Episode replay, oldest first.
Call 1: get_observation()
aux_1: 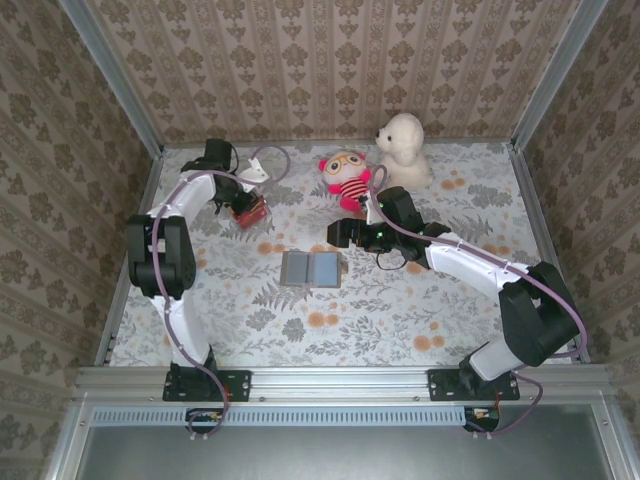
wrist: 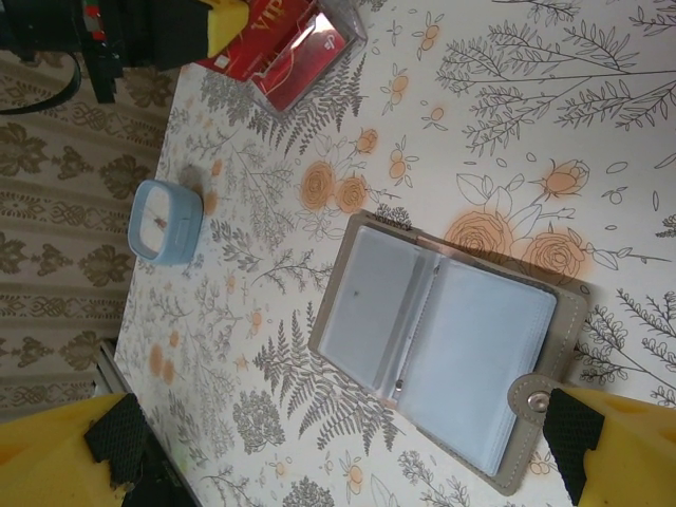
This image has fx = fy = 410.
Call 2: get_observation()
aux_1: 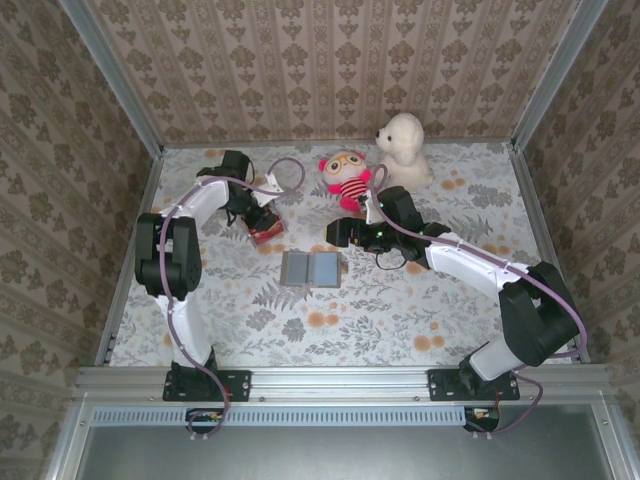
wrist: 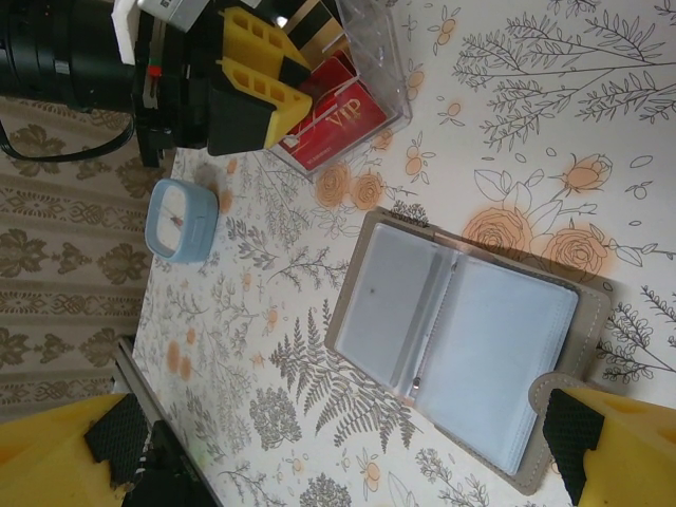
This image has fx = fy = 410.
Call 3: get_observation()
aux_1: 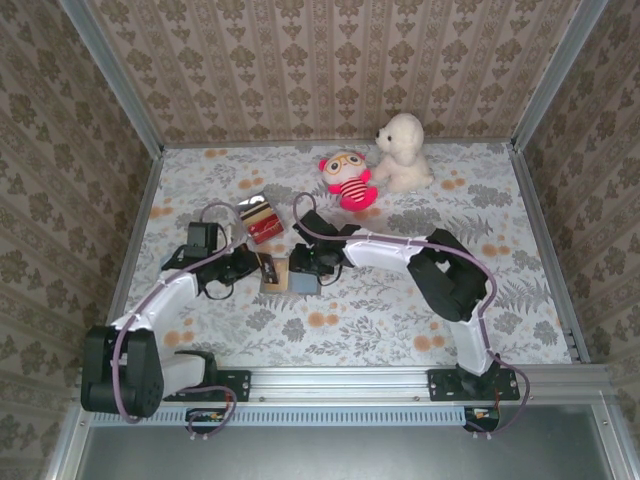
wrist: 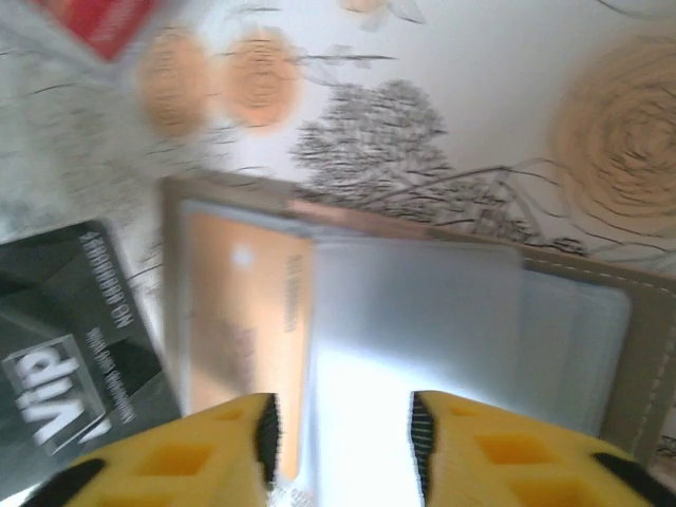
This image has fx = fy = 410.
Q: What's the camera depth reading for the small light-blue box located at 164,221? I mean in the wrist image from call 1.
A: 45.1 centimetres from the camera.
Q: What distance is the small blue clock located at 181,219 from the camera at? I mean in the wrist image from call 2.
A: 45.5 centimetres.
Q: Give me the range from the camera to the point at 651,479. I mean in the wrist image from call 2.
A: 6.4 centimetres from the camera.
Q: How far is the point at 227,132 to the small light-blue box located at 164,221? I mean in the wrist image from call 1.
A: Just about 11.9 centimetres.
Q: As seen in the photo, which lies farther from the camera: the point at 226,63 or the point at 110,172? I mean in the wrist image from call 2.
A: Farther: the point at 110,172
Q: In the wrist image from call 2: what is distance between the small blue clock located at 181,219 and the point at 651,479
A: About 45.7 centimetres apart.
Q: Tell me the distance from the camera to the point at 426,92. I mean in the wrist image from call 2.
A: That's 27.1 centimetres.
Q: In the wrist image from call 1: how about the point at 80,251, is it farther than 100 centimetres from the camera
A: no
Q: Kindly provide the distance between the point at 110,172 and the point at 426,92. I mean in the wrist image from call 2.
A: About 51.5 centimetres, straight-line.
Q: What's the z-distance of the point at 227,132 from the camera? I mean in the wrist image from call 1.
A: I'd estimate 44.8 centimetres.
